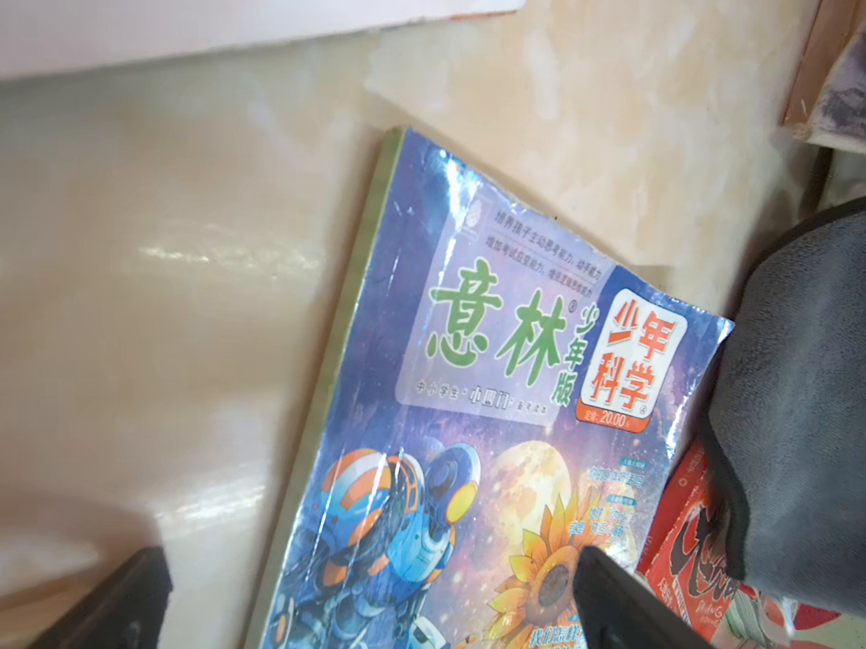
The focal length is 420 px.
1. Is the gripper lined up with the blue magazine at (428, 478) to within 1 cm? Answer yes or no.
No
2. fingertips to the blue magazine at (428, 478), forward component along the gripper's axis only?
About 3.5 cm along the axis.
